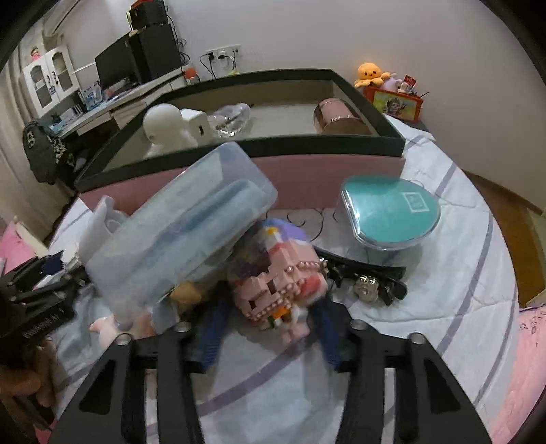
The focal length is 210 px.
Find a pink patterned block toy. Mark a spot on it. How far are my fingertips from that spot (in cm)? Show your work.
Where the fingertips would meet: at (270, 292), depth ≈ 12.9 cm
Pink patterned block toy: at (275, 276), depth ≈ 9.0 cm
Forward = object depth - fingertip depth = 9.0 - 12.9 = -3.9 cm
Right of the fingertips ≈ 0.2 cm
Down from the fingertips ≈ -1.8 cm
Distance = √(forward² + right² + down²) = √((-3.9)² + 0.2² + (-1.8)²) = 4.3 cm
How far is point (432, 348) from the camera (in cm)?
5.4
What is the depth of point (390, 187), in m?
0.113
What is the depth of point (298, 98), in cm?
27.3
